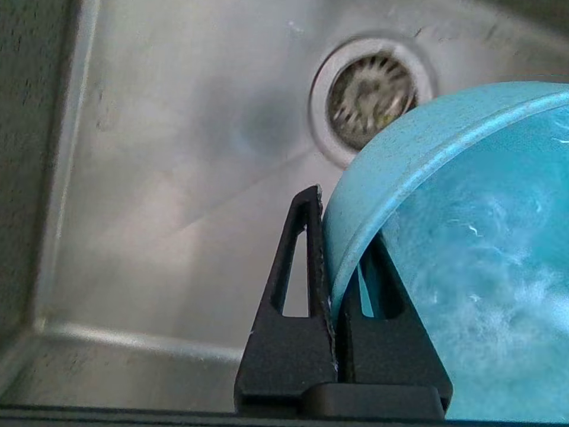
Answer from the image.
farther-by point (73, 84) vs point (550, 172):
0.156 m
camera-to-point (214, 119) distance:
0.299 m
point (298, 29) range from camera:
0.291 m
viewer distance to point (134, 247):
0.310 m
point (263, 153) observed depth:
0.311 m
